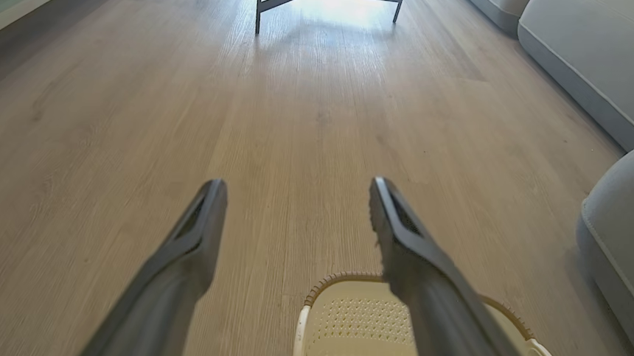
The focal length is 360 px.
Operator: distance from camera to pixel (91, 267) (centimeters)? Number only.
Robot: 61.9
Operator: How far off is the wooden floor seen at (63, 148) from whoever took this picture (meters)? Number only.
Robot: 0.799
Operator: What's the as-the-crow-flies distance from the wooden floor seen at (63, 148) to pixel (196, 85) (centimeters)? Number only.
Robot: 38.7
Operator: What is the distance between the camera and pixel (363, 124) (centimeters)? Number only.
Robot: 102.8
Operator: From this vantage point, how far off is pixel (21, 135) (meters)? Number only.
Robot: 0.806
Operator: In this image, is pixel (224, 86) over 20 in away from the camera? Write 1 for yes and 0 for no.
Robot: 1
